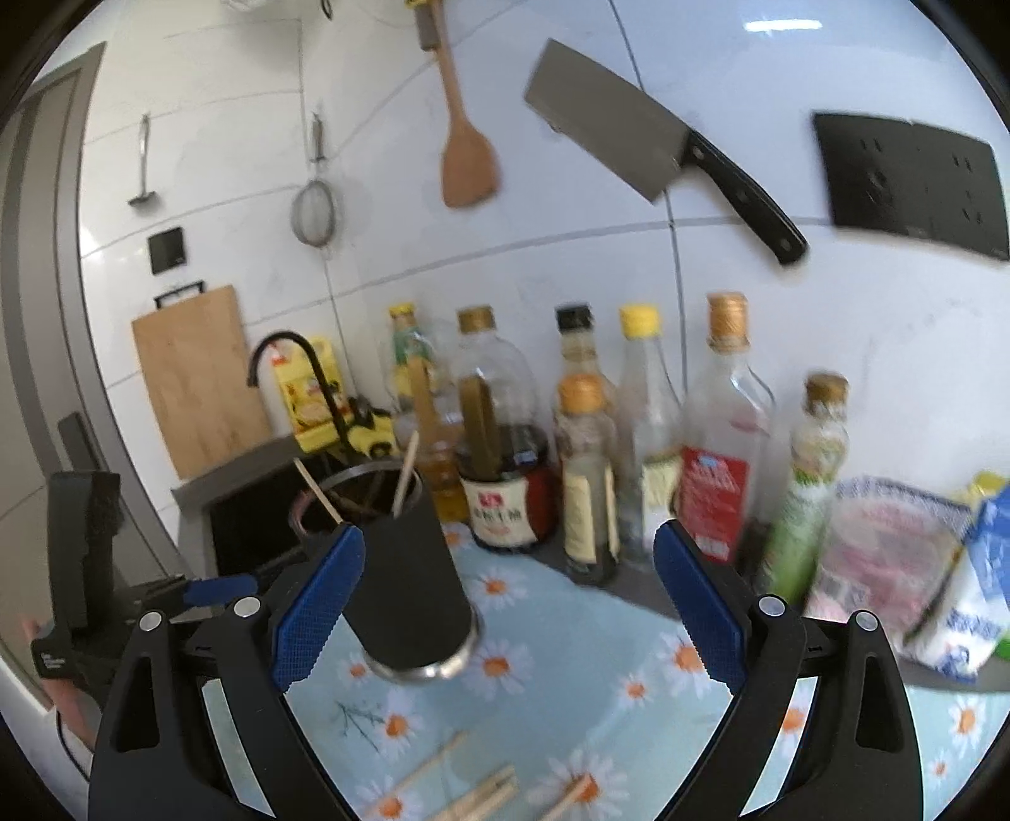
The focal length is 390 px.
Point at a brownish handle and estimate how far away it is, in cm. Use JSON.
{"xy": [475, 397], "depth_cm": 34.3}
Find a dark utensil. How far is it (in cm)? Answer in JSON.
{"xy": [608, 115], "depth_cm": 24.7}
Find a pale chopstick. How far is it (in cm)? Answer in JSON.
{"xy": [415, 437], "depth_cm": 30.4}
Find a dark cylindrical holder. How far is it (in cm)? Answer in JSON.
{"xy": [411, 617], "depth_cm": 25.4}
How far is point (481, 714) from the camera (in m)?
0.23
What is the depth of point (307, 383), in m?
0.76
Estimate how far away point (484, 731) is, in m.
0.22
